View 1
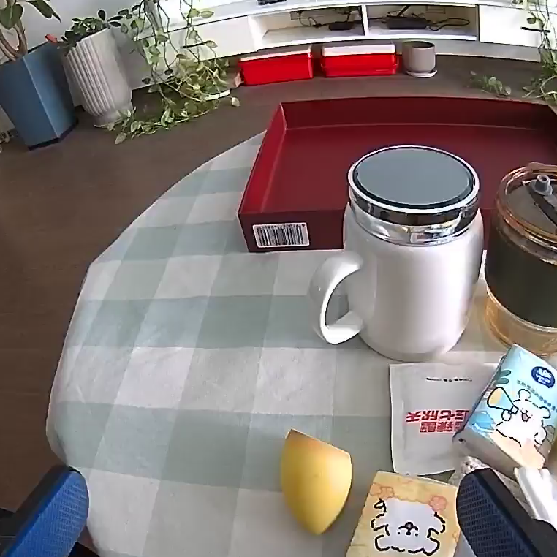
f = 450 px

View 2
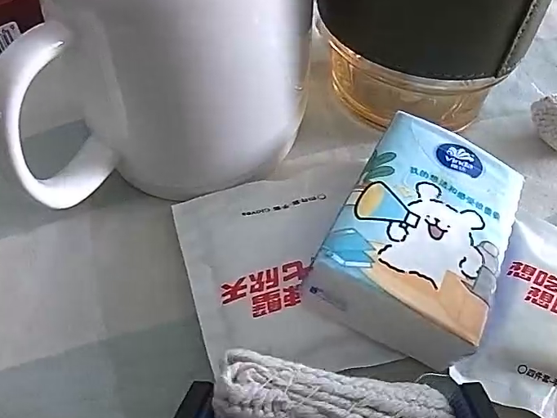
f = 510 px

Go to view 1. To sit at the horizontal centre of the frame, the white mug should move left.
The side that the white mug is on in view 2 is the left.
